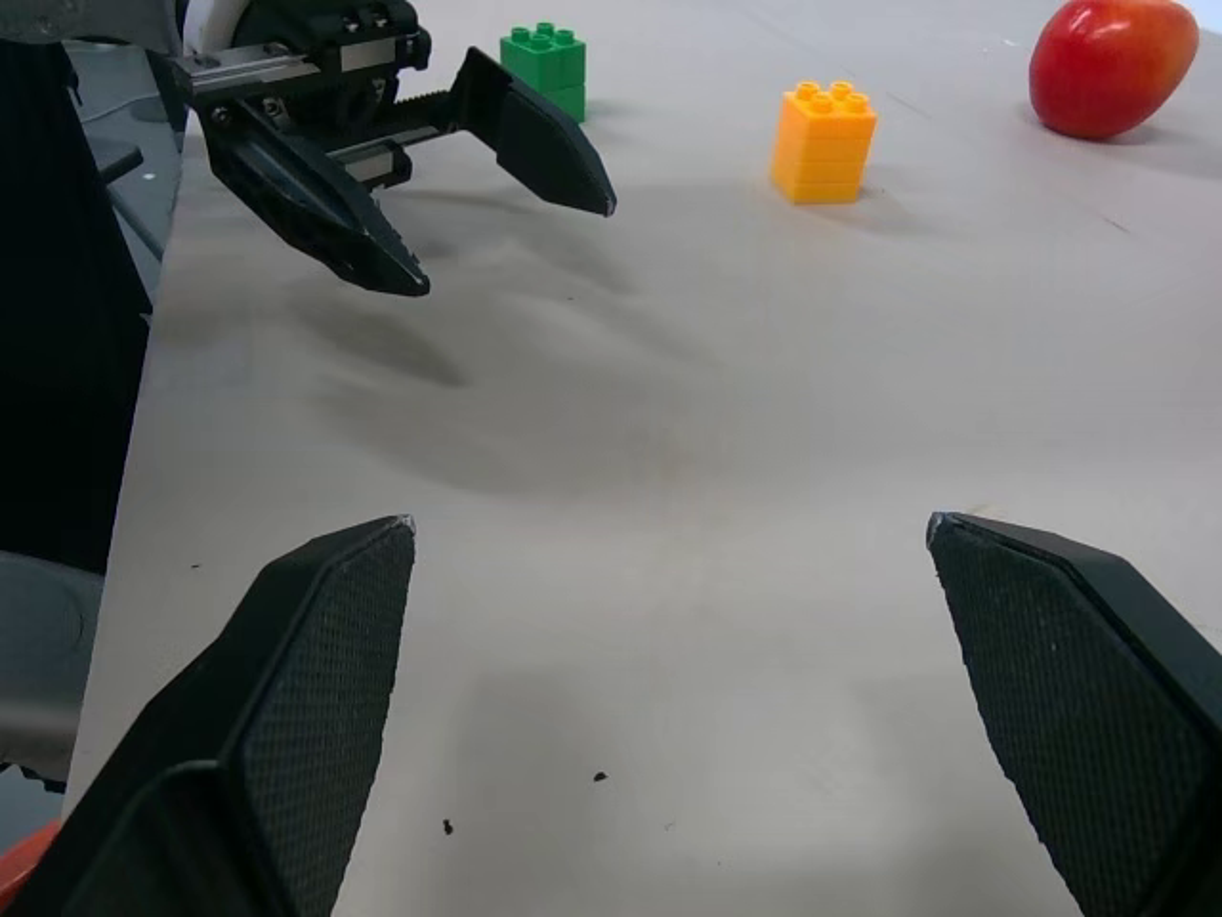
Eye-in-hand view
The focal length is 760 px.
How wide must the gripper open to fit around the yellow-orange cube near (825, 140)?
A: 41mm
B: 23mm
C: 13mm
D: 72mm
=> A
What's the straight distance from the green cube near (545, 69) over to the yellow-orange cube near (825, 140)?
A: 32mm
B: 67mm
C: 140mm
D: 293mm
=> C
